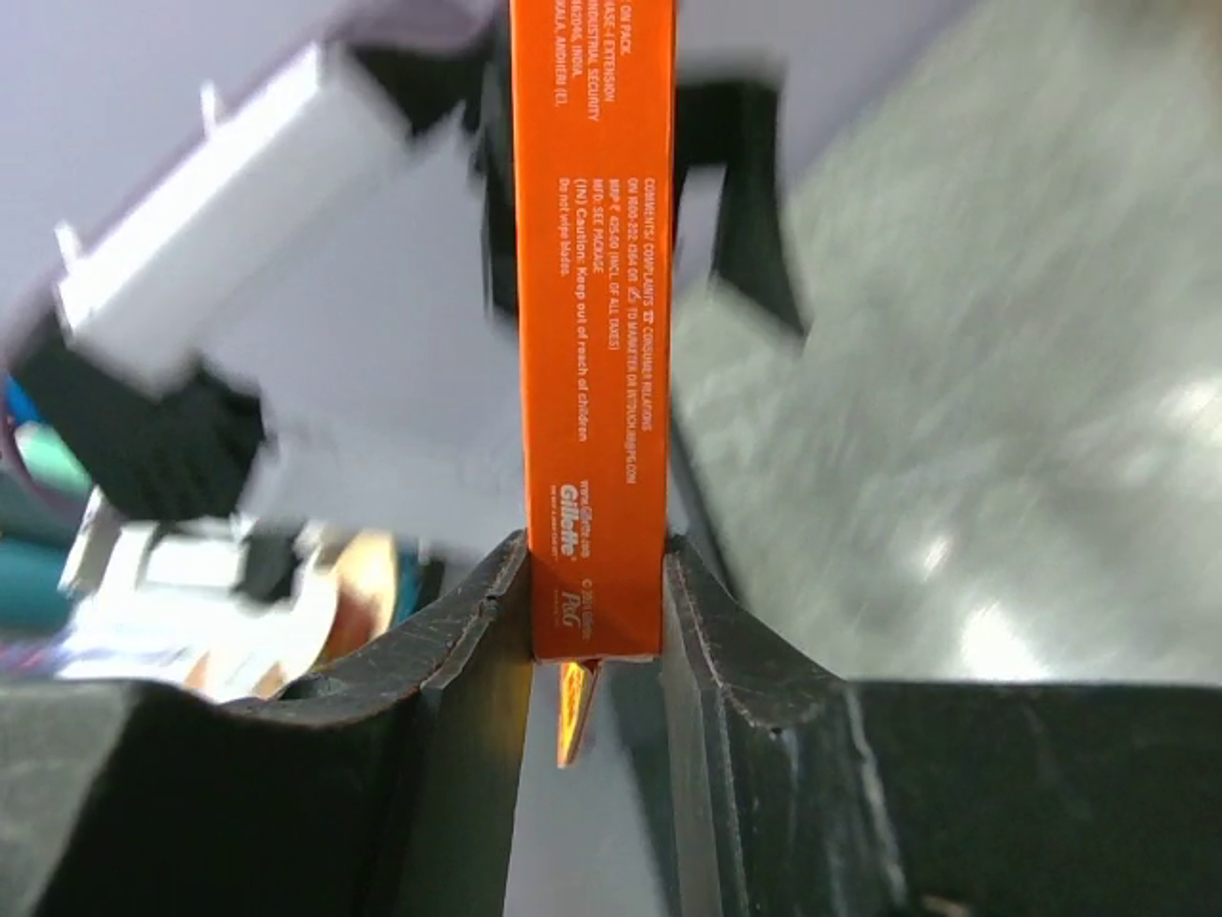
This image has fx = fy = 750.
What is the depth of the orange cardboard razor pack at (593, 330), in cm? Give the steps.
True span ≈ 2.4 cm
Edge pixels: (520, 330), (669, 330)
Apparent span = 669 - 520 = 149 px
Depth = focal length × true span / apparent span = 750 × 2.4 / 149 = 12.1 cm
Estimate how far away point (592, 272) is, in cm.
12.1
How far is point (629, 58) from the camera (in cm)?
11.3
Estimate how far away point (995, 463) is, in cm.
46.8
